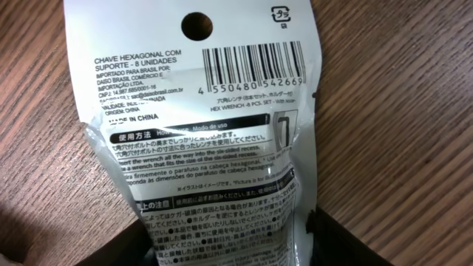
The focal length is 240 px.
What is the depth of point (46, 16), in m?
0.086
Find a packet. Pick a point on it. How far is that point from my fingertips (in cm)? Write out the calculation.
Where the fingertips would meet: at (234, 218), depth ≈ 9.5 cm
Packet: at (214, 148), depth ≈ 7.0 cm
Forward = object depth − fingertip depth = 7.0 − 9.5 = -2.5 cm
Right of the fingertips ≈ -0.6 cm
Down from the fingertips ≈ -2.9 cm
Total distance = √(forward² + right² + down²) = √((-2.5)² + (-0.6)² + (-2.9)²) = 3.9 cm
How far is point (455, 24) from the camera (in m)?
0.086
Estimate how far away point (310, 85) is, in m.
0.079
